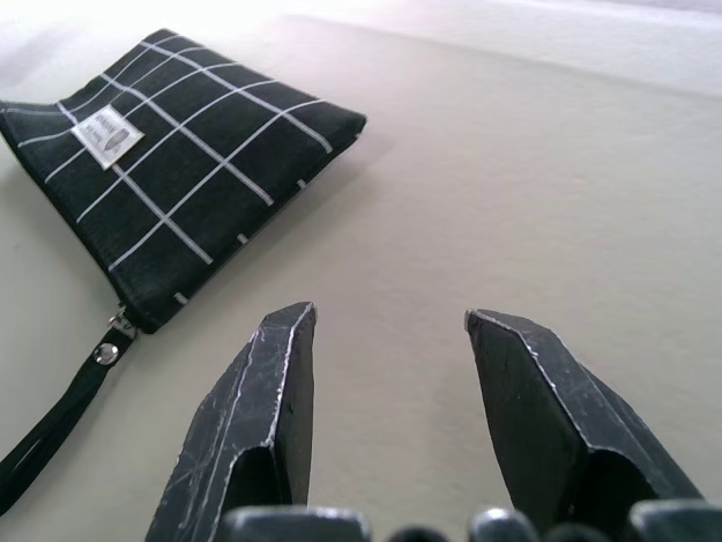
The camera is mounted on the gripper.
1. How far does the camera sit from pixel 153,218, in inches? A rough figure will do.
8 inches.
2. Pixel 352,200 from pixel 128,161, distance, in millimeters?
118 millimeters.
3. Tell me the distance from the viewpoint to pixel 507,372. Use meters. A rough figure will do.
0.08 meters.
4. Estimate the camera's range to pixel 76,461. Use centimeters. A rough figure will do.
15 centimeters.
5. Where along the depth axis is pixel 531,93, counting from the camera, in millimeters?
188 millimeters.
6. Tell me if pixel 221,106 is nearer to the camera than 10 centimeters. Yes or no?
No.
